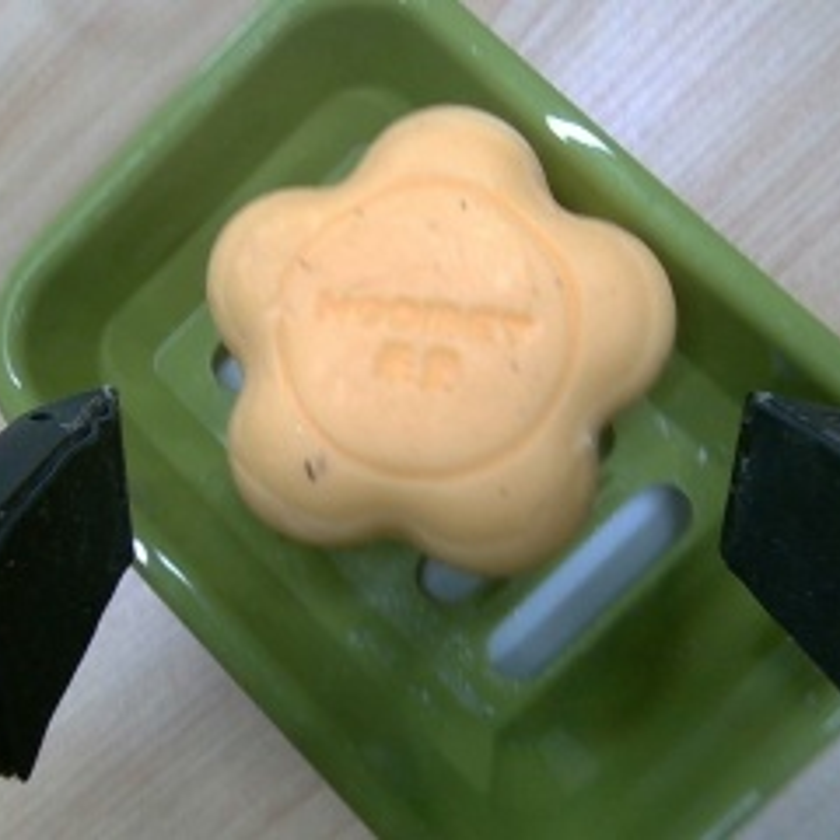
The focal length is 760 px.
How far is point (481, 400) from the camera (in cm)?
9.5
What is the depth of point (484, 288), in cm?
9.6
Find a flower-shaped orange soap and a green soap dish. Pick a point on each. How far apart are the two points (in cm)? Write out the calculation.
Flower-shaped orange soap: at (446, 316), depth ≈ 9.6 cm
Green soap dish: at (645, 740), depth ≈ 11.3 cm
Gap in the image plane ≈ 6.9 cm
Depth gap = 11.3 − 9.6 = 1.7 cm
Straight-line distance = √(gap in the image plane² + depth gap²) = √(6.9² + 1.7²) = 7.1 cm
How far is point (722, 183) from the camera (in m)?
0.138
